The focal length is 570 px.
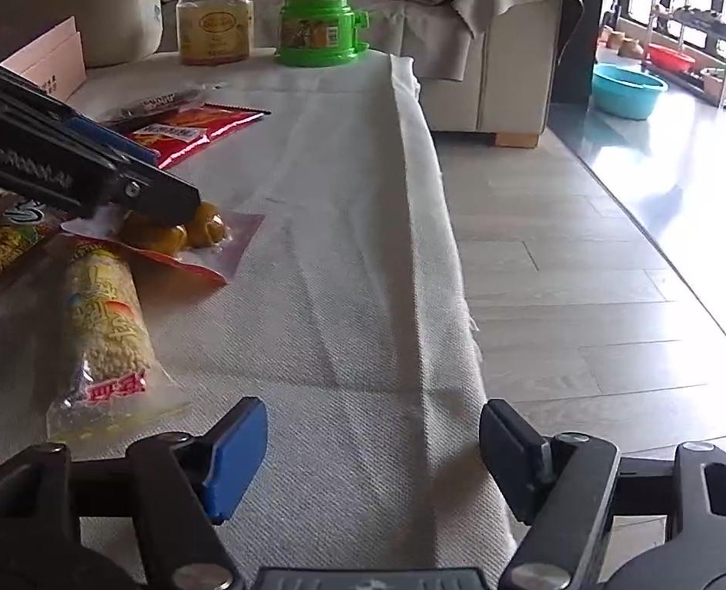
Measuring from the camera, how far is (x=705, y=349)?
3.261 ft

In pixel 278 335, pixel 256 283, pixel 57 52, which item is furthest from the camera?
pixel 57 52

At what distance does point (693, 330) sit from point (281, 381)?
3.667ft

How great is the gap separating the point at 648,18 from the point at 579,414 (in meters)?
3.431

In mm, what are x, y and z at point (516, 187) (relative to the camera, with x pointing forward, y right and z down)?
(1550, 432, -301)

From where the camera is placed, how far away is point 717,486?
0.074m

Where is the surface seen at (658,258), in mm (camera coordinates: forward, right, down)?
(1263, 722, -85)

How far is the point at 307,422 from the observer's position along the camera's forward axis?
0.566ft

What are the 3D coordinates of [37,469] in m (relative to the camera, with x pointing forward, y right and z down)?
(0.080, -0.053, 0.029)

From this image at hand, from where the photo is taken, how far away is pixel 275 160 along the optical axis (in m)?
0.333

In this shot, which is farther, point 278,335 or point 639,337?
point 639,337

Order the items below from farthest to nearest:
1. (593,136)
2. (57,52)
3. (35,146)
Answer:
(593,136)
(57,52)
(35,146)

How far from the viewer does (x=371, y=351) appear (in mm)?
199

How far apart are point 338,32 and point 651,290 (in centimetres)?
96.5

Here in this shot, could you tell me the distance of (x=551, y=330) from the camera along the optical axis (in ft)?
3.437

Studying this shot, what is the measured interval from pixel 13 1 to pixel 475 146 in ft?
4.966

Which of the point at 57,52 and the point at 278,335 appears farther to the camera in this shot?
the point at 57,52

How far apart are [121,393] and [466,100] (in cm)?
168.8

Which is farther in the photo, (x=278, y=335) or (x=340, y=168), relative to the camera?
(x=340, y=168)

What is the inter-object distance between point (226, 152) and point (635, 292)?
3.480 feet

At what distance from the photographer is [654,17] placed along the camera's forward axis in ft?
10.211

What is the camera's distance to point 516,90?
1.657 meters

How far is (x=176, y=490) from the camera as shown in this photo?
0.078 meters
